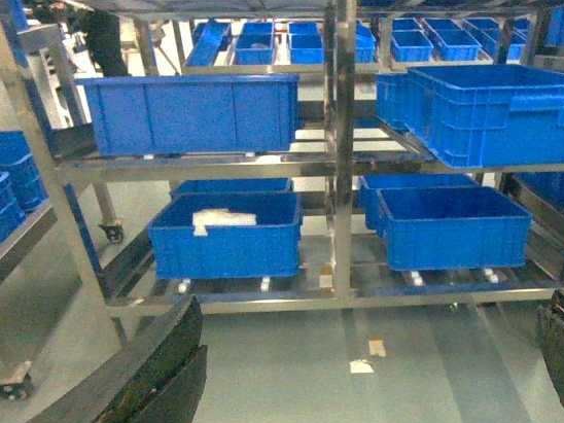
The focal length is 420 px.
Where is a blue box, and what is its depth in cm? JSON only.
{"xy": [239, 113], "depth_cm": 93.8}
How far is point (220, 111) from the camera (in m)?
0.94
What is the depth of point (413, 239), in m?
1.22
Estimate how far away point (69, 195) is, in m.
0.96
